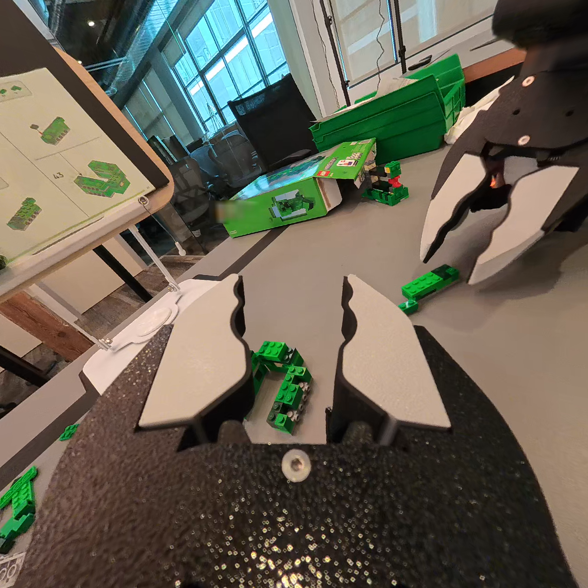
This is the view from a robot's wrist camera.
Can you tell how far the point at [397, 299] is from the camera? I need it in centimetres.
24.4
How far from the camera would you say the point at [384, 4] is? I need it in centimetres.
297.2
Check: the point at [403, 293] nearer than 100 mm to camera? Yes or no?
No
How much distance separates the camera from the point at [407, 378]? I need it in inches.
2.8
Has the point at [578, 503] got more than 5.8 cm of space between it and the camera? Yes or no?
Yes
